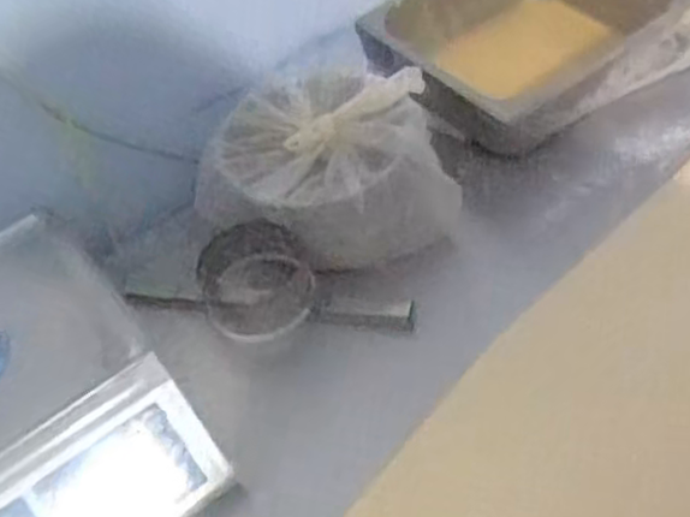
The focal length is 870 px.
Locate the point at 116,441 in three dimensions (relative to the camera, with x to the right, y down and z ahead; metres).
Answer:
(-0.178, 0.141, 0.730)

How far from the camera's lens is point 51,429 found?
721mm

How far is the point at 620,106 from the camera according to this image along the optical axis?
100.1cm

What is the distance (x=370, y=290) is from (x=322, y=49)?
296 millimetres

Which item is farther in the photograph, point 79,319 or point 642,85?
point 642,85

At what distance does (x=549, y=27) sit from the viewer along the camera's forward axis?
3.688 feet

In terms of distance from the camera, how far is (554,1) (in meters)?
1.110

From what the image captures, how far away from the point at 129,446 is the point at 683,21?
0.765m

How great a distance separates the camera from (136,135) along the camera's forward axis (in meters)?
0.901

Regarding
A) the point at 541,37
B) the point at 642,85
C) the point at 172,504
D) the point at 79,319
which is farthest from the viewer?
the point at 541,37

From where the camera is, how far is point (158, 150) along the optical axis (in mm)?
925

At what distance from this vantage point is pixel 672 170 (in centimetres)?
92.1

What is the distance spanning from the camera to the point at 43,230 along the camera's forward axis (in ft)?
2.743

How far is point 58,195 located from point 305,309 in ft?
0.887

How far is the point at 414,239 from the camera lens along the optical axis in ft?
2.978

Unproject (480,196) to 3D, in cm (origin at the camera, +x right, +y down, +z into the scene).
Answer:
(14.4, -6.6, 91.7)

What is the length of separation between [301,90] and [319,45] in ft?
0.384

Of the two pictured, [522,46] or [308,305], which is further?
[522,46]

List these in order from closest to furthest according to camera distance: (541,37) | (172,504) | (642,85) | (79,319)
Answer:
(172,504)
(79,319)
(642,85)
(541,37)

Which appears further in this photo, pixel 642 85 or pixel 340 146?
pixel 642 85

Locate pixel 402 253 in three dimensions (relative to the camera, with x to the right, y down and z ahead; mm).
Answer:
(61, -7, 911)

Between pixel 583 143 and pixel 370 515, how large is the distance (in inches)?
18.80

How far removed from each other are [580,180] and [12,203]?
1.887 feet
